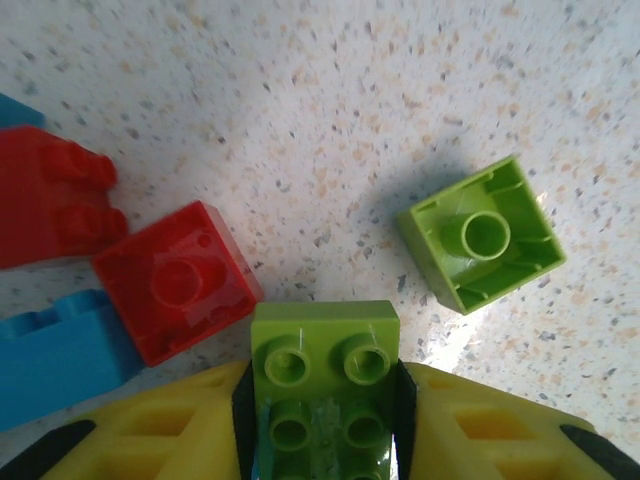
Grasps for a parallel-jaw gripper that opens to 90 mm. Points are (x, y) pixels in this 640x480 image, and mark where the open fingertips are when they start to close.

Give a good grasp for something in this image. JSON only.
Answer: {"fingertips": [[385, 278], [540, 196]]}

